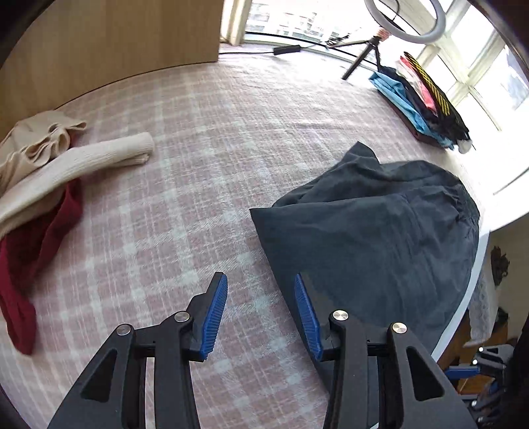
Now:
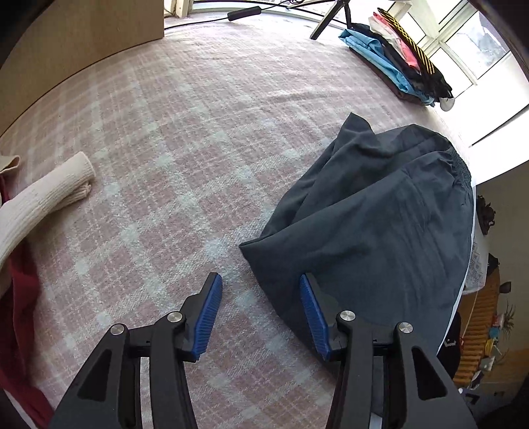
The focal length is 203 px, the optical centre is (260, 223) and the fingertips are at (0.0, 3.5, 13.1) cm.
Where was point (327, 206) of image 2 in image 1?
[320, 202]
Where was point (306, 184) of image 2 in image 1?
[308, 186]
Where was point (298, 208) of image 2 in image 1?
[297, 199]
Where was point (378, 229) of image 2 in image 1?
[366, 230]
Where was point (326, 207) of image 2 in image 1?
[319, 202]
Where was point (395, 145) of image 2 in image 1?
[396, 172]
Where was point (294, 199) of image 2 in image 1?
[296, 194]
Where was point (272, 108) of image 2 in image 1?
[294, 132]
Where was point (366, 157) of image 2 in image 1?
[363, 176]
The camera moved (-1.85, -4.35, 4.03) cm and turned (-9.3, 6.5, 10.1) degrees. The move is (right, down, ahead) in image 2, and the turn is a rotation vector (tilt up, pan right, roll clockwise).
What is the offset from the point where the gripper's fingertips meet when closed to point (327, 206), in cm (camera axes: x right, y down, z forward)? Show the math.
Match in image 1: (320, 202)
Lens distortion: small
With the camera's turn undone = (320, 202) rotated by (9.3, -6.5, -10.1) degrees = (290, 161)
Shift in y = 161 - 206 = -45 px
Pixels from centre = 161 - 223 = -62 px
Depth = (focal length × move down - pixels from centre × move ahead) / shift = (203 × (-4.35) - (-62) × 4.03) / (-45) = (-883.05 - (-249.86)) / (-45) = -633.19 / (-45) = 14.1 cm
Right of the camera ≈ 4.9 cm
Down from the camera ≈ -1.2 cm
Offset = (right, down, depth) - fingertips = (4.9, -1.2, 14.1) - (0.0, 3.5, 13.1) = (4.9, -4.7, 1.0) cm
Is that point where the fingertips would close? no
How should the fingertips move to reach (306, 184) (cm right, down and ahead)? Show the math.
Match in image 1: (308, 186)
Lens distortion: small
With the camera's turn undone = (308, 186) rotated by (9.3, -6.5, -10.1) degrees = (276, 146)
Shift in y = 146 - 184 = -38 px
Pixels from centre = 146 - 223 = -77 px
Depth = (focal length × move down - pixels from centre × move ahead) / shift = (203 × (-4.35) - (-77) × 4.03) / (-38) = (-883.05 - (-310.31)) / (-38) = -572.74 / (-38) = 15.1 cm
Right of the camera = (x - centre x) × depth / focal length = (306 - 260) × 15.1 / 203 = 3.4 cm
Down from the camera = (y - centre y) × depth / focal length = (184 - 223) × 15.1 / 203 = -2.9 cm
Offset = (right, down, depth) - fingertips = (3.4, -2.9, 15.1) - (0.0, 3.5, 13.1) = (3.4, -6.4, 2.0) cm
Is that point where the fingertips would close? no
